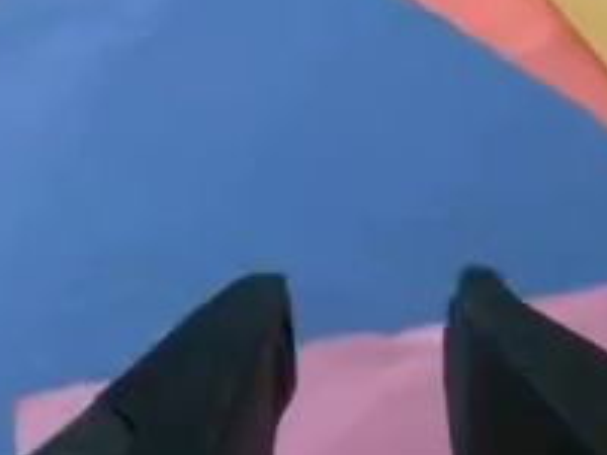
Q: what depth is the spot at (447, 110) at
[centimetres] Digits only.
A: 33.7
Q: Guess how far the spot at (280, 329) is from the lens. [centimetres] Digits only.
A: 10.0
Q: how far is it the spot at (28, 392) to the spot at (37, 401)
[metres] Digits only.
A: 0.004
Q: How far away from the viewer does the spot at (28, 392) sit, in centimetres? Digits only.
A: 27.9
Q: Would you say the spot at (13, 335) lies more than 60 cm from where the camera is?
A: Nope.
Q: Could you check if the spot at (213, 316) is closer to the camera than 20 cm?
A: Yep.
